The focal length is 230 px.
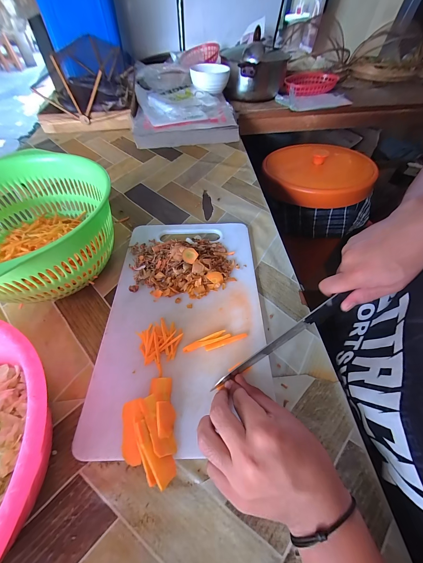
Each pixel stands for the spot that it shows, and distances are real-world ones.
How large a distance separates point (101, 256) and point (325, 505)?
0.325 metres

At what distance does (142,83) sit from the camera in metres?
0.746

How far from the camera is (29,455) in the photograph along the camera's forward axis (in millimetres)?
146

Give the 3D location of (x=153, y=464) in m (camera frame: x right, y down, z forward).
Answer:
(-0.050, 0.159, 0.196)

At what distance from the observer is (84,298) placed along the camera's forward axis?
1.044 feet

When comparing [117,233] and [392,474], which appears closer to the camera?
[392,474]

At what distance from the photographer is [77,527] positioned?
18.7cm

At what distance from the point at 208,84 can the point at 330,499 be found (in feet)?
3.100

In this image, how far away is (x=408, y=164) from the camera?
1235 mm

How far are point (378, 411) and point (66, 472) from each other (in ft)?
0.931

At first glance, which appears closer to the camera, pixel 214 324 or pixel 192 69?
pixel 214 324

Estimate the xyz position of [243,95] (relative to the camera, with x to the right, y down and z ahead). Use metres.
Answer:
(0.112, -0.648, 0.784)

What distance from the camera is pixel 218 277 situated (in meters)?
0.321

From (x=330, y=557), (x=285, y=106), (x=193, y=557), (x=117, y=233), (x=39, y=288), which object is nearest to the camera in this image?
(x=330, y=557)

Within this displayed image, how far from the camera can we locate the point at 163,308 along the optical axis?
0.998 feet

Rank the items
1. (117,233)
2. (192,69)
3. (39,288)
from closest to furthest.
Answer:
(39,288) < (117,233) < (192,69)

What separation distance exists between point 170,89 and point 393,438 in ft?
3.078

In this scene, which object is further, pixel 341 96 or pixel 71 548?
pixel 341 96

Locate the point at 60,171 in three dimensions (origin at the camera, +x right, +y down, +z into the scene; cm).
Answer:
(-22.3, -16.3, 33.3)

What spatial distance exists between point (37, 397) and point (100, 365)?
91 mm

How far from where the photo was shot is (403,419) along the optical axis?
17.1 cm

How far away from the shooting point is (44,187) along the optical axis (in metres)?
0.347

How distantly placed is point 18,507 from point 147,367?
135 millimetres
